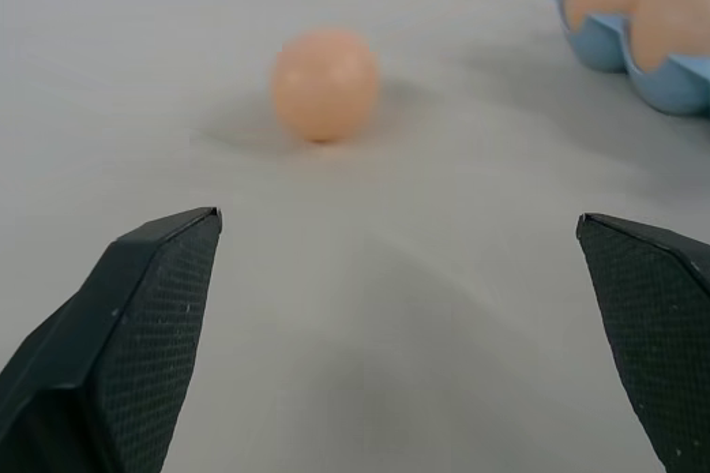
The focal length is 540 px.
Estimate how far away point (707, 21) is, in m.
0.20
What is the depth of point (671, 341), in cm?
7.3
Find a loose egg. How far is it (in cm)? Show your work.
Position in the image: (326, 85)
Opposite edges: (325, 29), (325, 142)
Apparent size = 142 − 29 = 113 px
Real size ≈ 4.2 cm
Distance = focal length × real size ÷ apparent size = 540 × 4.2 ÷ 113 = 20.1 cm
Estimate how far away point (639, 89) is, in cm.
22.0
